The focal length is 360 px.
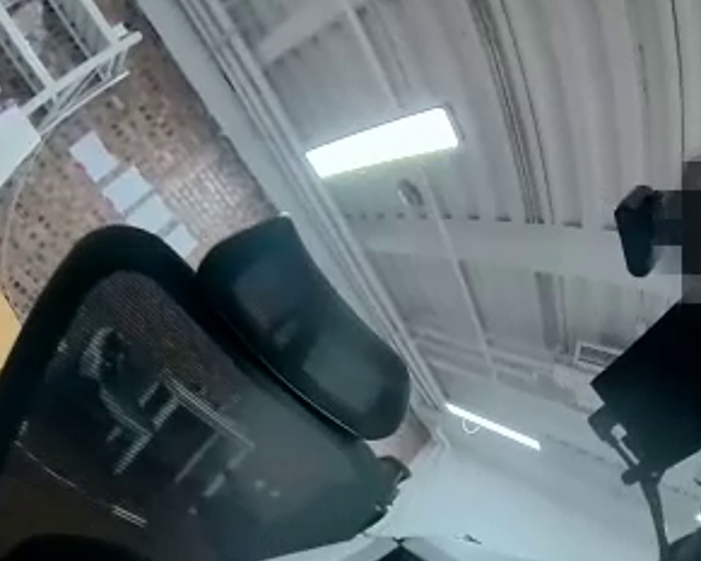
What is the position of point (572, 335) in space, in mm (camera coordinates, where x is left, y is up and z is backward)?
(-1747, -391, -2540)

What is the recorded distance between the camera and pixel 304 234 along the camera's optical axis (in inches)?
127.11

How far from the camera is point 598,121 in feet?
5.053

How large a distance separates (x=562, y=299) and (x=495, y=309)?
0.672 meters

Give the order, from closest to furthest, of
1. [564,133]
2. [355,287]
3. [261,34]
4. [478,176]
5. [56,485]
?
[56,485] < [564,133] < [478,176] < [261,34] < [355,287]

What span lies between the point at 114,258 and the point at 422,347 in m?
3.744

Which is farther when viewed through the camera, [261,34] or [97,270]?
[261,34]

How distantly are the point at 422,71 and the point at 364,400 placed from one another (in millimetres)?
2156

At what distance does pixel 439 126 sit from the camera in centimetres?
156.7

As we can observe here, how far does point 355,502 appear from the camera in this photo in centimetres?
49.1

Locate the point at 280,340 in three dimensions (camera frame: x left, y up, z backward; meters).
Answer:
(0.084, -0.070, -0.428)

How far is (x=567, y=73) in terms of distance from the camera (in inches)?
59.38

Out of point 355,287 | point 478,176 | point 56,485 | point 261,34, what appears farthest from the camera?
point 355,287

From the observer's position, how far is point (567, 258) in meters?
1.910

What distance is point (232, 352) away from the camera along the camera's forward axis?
40.0 cm

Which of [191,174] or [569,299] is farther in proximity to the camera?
[191,174]

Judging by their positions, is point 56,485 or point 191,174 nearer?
point 56,485

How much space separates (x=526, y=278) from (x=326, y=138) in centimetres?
193.2

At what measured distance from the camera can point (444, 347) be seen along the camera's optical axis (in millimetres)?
3551

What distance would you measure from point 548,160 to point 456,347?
2034 millimetres

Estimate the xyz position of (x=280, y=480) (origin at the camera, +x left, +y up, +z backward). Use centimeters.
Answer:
(9.6, -25.7, -42.5)

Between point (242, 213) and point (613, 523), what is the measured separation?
4.993m

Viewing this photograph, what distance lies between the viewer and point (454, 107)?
2087 millimetres
